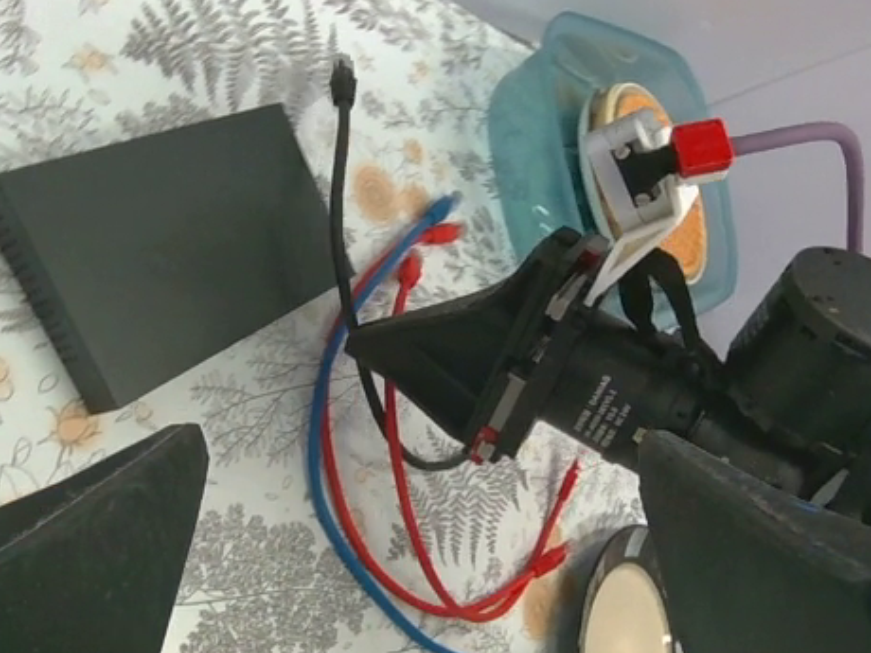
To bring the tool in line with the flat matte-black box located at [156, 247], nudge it left.
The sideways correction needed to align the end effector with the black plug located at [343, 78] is 5.2 centimetres left.
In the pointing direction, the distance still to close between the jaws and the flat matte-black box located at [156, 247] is 15.7 centimetres.
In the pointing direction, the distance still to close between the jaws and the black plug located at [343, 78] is 34.6 centimetres.
